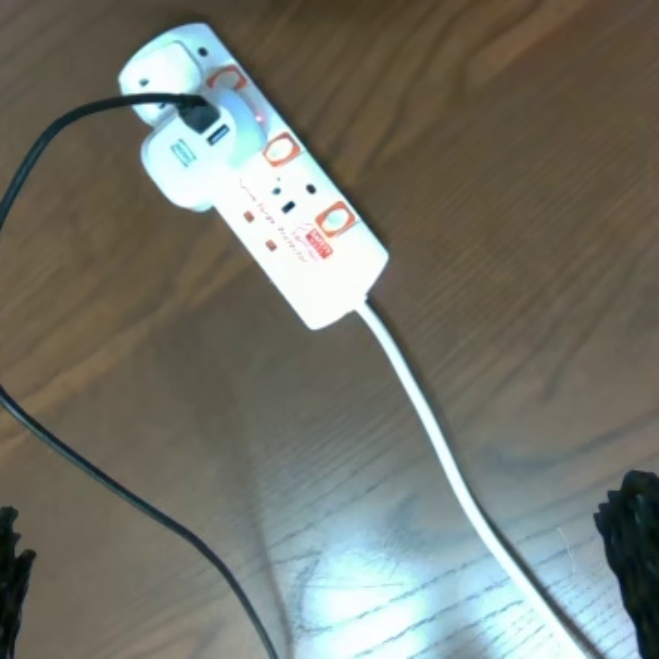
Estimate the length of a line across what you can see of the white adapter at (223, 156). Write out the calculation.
True span ≈ 20.3 cm
Opposite edges: (139, 51), (348, 311)
Span in pixels = √((348 - 139)² + (311 - 51)²) = 334 px
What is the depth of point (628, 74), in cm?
35.0
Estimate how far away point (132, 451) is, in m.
0.403
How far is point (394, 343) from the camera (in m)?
0.375
